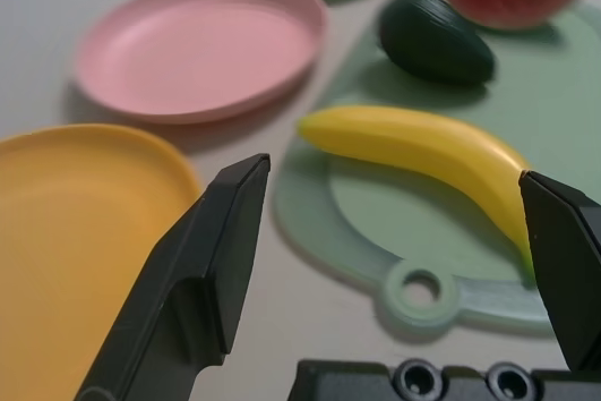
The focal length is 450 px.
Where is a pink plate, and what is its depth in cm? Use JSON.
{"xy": [200, 50], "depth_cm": 35.6}
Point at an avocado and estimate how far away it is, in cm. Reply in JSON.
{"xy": [427, 39], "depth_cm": 29.1}
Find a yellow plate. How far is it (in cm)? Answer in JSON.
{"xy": [89, 195], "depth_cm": 25.8}
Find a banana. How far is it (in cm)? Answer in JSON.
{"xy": [449, 150], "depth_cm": 23.2}
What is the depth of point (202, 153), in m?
0.286
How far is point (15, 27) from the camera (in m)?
0.416
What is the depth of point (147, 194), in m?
0.250
